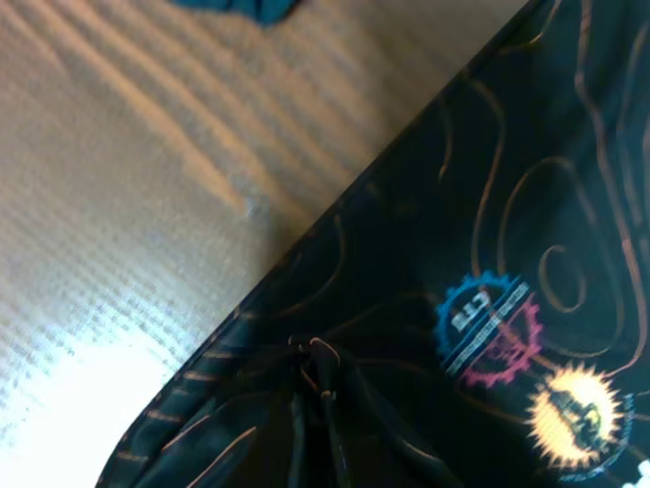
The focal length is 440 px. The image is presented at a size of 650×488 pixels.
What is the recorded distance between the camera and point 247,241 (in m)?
0.15

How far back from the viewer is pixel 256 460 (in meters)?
0.06

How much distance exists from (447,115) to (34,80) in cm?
14.1

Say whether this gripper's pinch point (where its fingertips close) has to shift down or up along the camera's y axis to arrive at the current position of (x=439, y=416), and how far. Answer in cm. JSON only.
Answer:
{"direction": "down", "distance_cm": 2.9}

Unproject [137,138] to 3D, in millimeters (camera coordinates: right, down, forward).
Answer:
(-63, -35, 146)

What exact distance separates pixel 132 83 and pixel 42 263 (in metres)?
0.07

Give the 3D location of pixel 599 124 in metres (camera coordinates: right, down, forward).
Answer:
(0.105, -0.046, 0.170)

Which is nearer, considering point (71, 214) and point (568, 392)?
point (71, 214)

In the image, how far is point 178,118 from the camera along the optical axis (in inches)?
5.81

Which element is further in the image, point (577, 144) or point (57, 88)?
point (577, 144)

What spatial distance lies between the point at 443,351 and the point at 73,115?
5.95 inches

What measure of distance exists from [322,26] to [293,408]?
13.1 centimetres

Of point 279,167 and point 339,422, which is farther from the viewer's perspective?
point 279,167

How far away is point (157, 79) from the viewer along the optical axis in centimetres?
14.7

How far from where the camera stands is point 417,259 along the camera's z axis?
0.16 metres

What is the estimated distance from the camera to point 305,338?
6.04 inches

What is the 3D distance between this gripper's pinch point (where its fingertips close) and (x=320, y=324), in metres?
0.06

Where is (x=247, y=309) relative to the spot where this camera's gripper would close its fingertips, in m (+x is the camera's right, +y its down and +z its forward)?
(-0.024, -0.011, 0.056)

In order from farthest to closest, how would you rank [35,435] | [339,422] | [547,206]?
1. [547,206]
2. [35,435]
3. [339,422]

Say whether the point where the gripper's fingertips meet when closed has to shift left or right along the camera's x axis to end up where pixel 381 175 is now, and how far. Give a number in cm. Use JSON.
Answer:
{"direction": "right", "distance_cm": 2.3}

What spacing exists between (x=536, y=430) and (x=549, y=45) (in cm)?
14.6

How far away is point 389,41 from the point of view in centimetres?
15.8

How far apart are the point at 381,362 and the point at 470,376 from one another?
35mm

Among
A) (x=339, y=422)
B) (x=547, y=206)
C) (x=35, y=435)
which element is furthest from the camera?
(x=547, y=206)

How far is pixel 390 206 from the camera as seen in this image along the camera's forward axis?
0.16 metres

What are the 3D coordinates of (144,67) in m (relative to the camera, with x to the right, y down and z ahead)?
(-0.061, -0.059, 0.146)

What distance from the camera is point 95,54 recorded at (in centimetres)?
14.3
